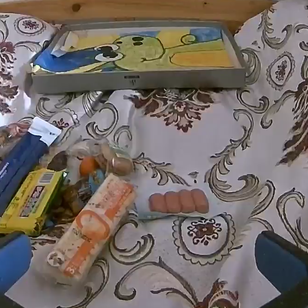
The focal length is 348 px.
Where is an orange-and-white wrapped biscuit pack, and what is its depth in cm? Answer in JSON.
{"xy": [90, 229], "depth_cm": 30.1}
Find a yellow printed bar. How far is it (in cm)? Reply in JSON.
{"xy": [30, 202], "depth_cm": 36.0}
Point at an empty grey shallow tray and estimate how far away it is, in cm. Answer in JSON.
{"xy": [139, 81], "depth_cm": 53.1}
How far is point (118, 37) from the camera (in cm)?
71.6
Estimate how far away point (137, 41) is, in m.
0.70
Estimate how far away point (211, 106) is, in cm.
50.0
